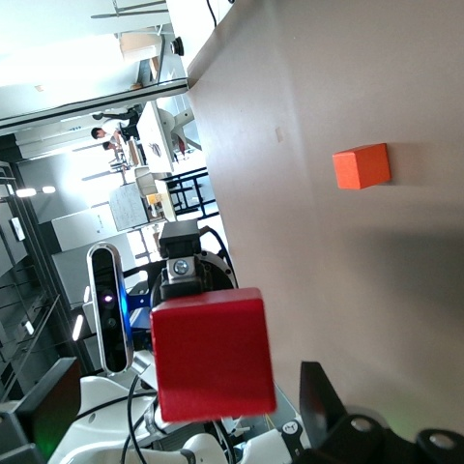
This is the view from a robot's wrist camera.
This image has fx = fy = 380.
Prompt: From the wrist cam's point of view, where is the orange block at pixel (362, 166) relative to the gripper's aim, horizontally and vertically? Roughly is fine. Write numbers in words.
Response: one hundred ninety-five millimetres right, one hundred eight millimetres up

Prompt: In the direction the gripper is pointing, how far off is the orange block at pixel (362, 166)? Roughly is fine. Write numbers in words.
Response: three hundred twenty-three millimetres

